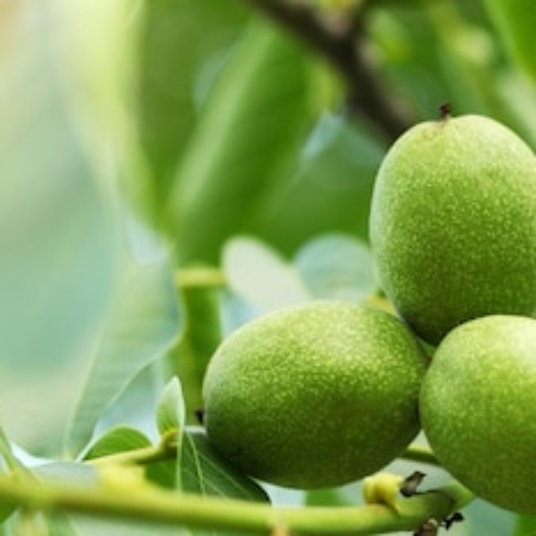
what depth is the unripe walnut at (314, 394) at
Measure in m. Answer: 0.488 m
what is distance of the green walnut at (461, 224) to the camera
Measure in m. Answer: 0.496 m
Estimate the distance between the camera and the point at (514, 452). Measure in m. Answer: 0.474 m
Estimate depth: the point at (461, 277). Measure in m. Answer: 0.500 m
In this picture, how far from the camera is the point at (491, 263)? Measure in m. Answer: 0.499 m
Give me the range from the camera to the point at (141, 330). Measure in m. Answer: 0.548 m
